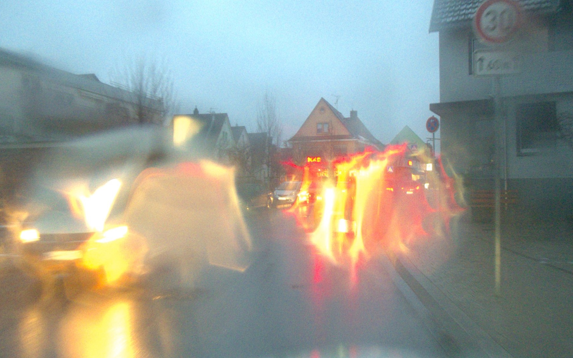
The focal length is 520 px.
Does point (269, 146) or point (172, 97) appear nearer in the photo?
point (172, 97)

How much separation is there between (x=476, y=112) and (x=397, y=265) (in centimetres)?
1097

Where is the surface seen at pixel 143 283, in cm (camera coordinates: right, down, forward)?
(-227, 158, 831)

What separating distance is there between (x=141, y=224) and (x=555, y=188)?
13.1 metres

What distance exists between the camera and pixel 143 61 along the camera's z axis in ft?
61.2

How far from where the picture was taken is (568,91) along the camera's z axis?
52.1 ft

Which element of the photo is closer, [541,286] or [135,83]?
[541,286]

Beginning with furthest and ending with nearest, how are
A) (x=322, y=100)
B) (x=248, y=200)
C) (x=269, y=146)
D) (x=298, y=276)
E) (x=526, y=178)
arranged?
(x=322, y=100), (x=269, y=146), (x=248, y=200), (x=526, y=178), (x=298, y=276)

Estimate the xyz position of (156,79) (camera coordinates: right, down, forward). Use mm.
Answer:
(-4764, -3460, 19115)

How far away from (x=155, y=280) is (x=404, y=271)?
411cm

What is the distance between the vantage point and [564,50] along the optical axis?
1581 centimetres

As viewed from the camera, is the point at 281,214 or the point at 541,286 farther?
the point at 281,214

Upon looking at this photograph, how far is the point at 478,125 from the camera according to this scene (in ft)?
60.6

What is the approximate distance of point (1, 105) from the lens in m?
36.9

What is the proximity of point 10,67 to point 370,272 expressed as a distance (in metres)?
36.5

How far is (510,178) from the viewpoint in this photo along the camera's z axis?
16.6 metres

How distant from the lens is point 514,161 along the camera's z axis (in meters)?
16.7

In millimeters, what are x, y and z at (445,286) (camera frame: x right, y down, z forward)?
(2250, 1457, 7368)

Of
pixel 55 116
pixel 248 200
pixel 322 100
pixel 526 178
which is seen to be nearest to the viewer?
pixel 526 178

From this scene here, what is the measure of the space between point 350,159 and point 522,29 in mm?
68860

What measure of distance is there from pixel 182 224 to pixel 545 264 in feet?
21.9

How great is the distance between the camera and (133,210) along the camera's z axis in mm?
8625

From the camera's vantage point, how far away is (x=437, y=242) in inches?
494
